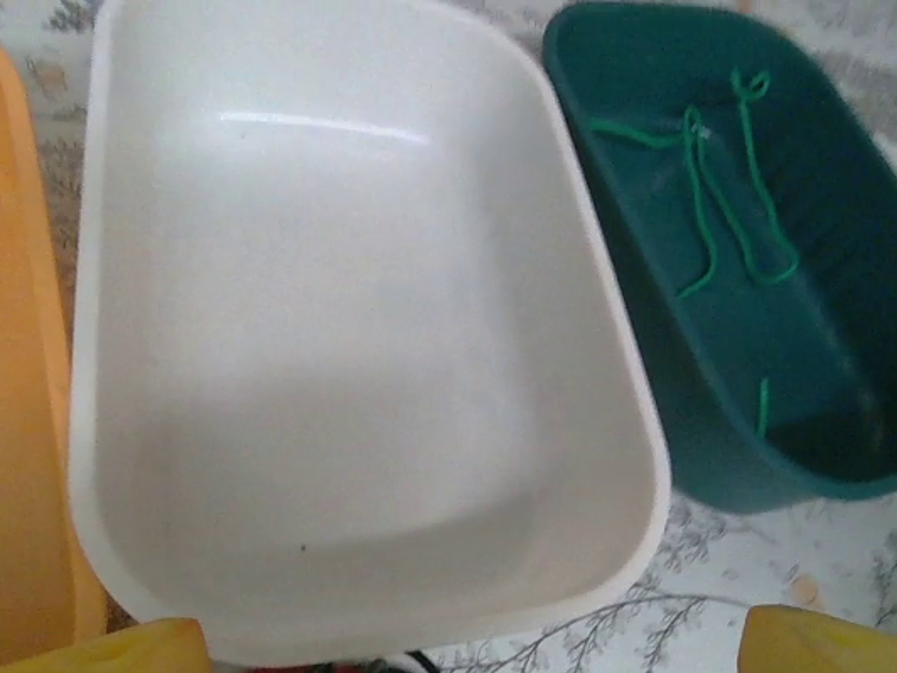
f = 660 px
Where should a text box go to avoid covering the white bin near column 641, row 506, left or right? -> left
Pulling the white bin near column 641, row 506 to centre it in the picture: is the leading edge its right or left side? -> left
